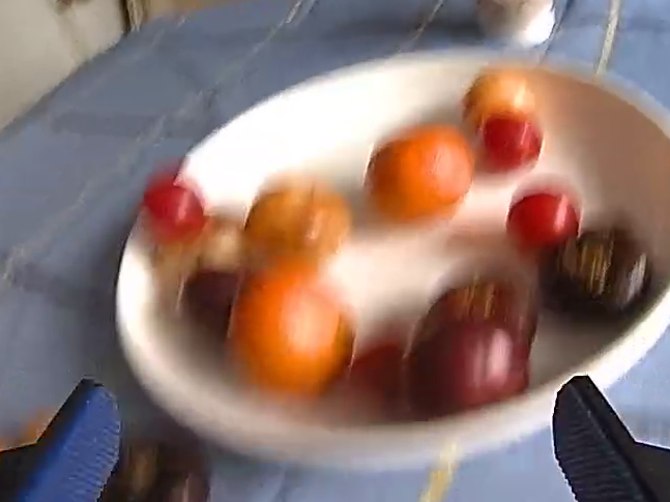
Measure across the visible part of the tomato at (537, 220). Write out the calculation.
Actual span ≈ 2.9 cm
Edges: (509, 234), (574, 202)
Span in pixels = √((574 − 509)² + (234 − 202)²) = 72 px
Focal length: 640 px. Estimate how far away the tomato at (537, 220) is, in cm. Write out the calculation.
Distance = focal length × actual span / span in pixels = 640 × 2.9 / 72 = 25.8 cm
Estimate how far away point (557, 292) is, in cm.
21.3
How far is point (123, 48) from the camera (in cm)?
67.6
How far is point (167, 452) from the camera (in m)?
0.207
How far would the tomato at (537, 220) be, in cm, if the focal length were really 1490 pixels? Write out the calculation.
Distance = focal length × actual span / span in pixels = 1490 × 2.9 / 72 = 60.0 cm
